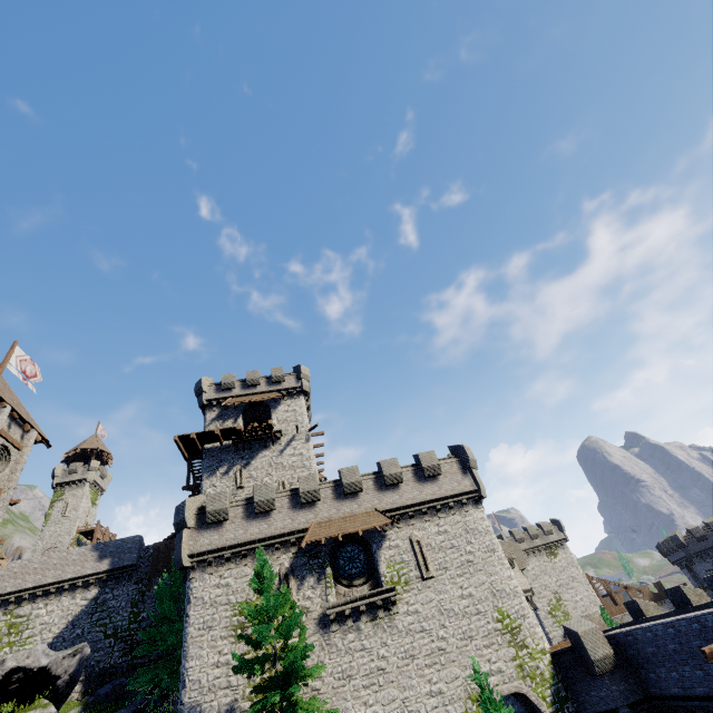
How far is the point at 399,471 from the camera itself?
25.7 m

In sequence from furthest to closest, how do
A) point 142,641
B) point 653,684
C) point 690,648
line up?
1. point 142,641
2. point 653,684
3. point 690,648

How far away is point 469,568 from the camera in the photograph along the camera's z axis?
2255 centimetres

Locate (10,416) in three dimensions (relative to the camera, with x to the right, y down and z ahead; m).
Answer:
(-25.71, 4.43, 26.50)

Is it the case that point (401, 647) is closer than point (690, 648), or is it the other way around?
point (690, 648)

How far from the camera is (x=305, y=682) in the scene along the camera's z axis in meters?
15.9

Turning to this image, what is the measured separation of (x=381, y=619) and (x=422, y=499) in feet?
24.7

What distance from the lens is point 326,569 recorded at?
857 inches

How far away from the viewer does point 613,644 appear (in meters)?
19.7

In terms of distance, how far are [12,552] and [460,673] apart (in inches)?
3775

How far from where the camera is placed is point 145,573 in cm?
3231

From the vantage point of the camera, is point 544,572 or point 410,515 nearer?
point 410,515

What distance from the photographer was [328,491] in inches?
979

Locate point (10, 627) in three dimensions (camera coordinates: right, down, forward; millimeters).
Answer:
(-28200, 22115, 29062)

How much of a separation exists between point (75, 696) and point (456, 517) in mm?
31112

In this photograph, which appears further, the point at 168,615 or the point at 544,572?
the point at 544,572

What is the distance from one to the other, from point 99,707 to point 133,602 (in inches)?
274

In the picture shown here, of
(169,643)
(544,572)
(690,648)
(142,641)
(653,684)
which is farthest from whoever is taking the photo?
(544,572)

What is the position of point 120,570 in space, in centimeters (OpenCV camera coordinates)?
(-2111, 1921, 3194)

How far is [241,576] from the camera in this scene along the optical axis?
21375 millimetres

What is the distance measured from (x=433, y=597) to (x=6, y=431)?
31.7m

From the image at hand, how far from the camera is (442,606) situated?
21062mm

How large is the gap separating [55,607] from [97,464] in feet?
122
